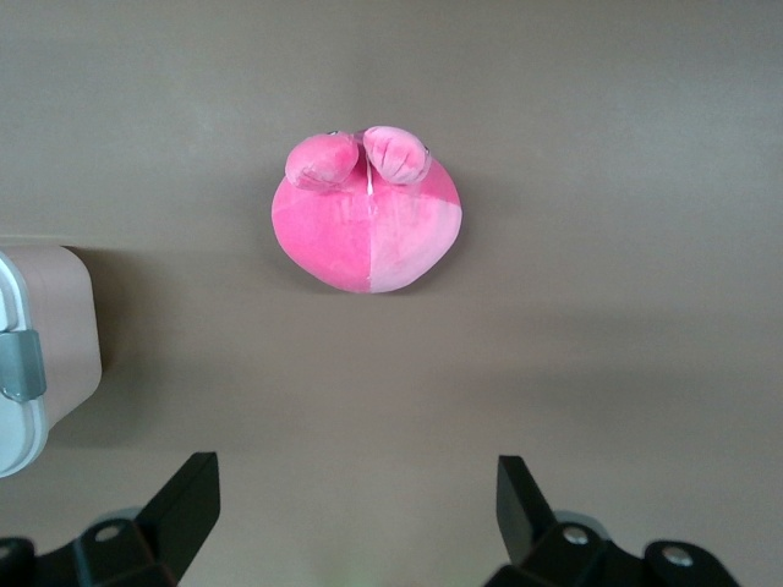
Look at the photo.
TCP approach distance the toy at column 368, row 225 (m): 0.255
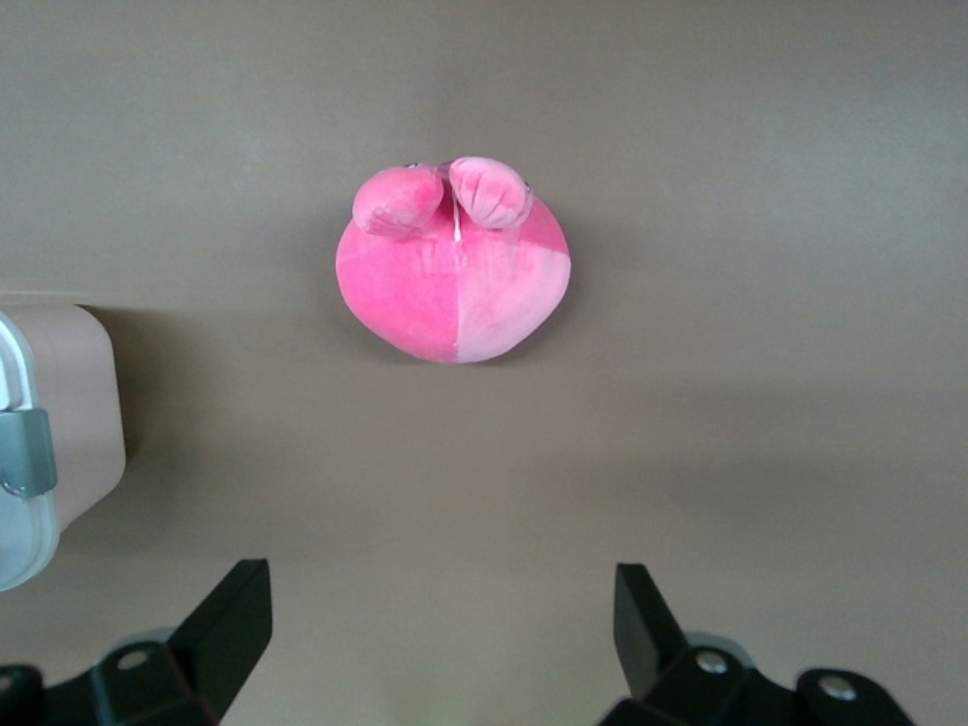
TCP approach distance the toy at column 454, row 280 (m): 0.255
